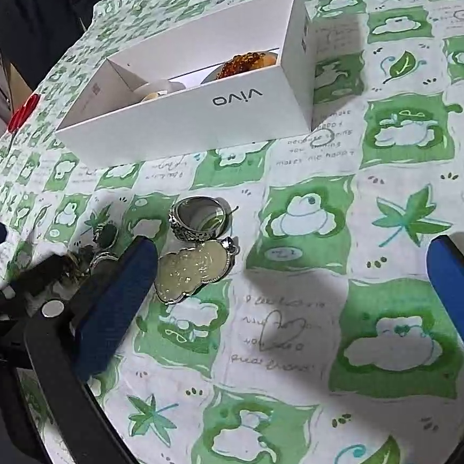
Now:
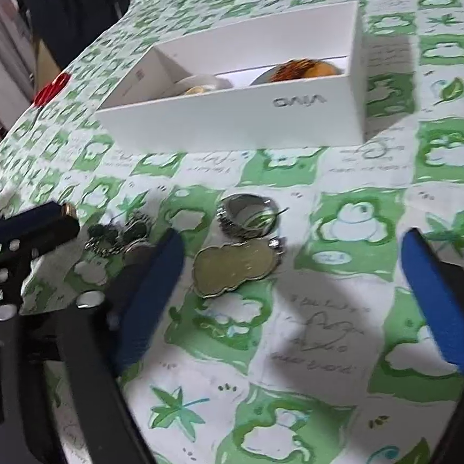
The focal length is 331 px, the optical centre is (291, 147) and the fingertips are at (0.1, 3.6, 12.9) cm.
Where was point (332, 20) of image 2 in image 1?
[273, 10]
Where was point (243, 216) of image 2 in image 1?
[197, 219]
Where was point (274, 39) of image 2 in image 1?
[220, 36]
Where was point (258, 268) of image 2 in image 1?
[213, 270]
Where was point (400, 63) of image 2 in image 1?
[348, 44]
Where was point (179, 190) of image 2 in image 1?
[138, 200]
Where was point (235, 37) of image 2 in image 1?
[183, 39]
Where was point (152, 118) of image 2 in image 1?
[108, 130]
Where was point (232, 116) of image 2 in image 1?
[182, 120]
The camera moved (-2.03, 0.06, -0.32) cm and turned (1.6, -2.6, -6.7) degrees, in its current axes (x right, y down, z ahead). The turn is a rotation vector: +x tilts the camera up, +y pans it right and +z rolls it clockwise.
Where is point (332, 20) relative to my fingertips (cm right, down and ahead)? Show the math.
In image 1: (273, 10)
Lens distortion: too large to triangulate
Depth by eye ~ 22.1 cm
Right of the camera ~ 2.9 cm
Down from the camera ~ -9.0 cm
Offset = (right, down, depth) - fingertips = (2.9, -9.0, 22.1) - (0.1, 3.6, 12.9) = (2.8, -12.6, 9.2) cm
Between the fingers? no
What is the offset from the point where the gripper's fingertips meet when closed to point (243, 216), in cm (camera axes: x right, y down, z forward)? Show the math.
In image 1: (197, 219)
Lens distortion: too large to triangulate
Depth by eye ~ 16.5 cm
Right of the camera = (x - centre x) * depth / focal length = (243 - 291) * 16.5 / 331 = -2.4 cm
Down from the camera = (y - centre y) * depth / focal length = (216 - 147) * 16.5 / 331 = 3.4 cm
Offset = (right, down, depth) - fingertips = (-2.4, 3.4, 16.5) - (0.1, 3.6, 12.9) = (-2.5, -0.2, 3.6) cm
Between the fingers? no
